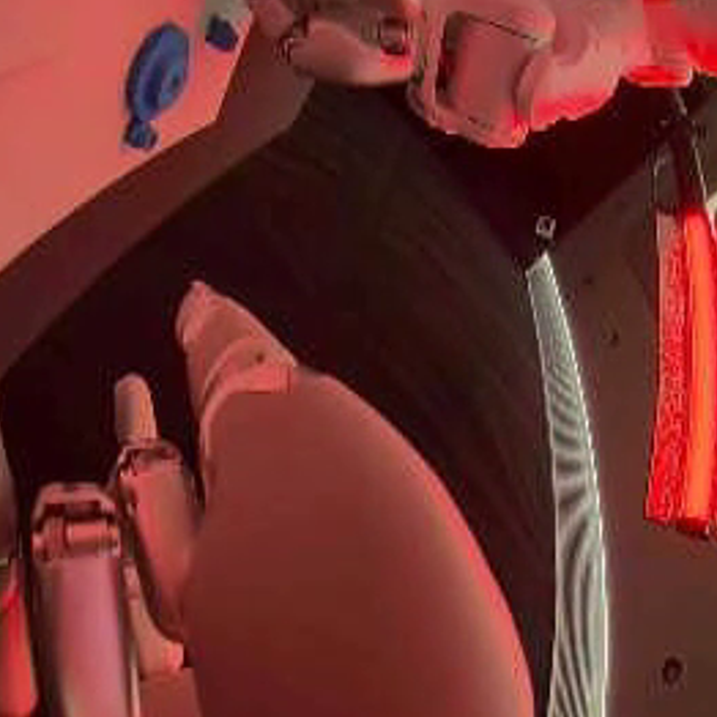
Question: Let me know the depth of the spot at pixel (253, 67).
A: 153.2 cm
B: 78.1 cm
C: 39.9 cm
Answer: C

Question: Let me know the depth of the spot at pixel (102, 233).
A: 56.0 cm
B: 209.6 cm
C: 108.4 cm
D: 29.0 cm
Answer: D

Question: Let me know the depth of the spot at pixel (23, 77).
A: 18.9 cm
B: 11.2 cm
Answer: B

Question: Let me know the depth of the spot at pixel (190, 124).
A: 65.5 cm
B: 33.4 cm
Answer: B

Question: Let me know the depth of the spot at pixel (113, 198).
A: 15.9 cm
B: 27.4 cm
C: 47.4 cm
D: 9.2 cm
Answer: B

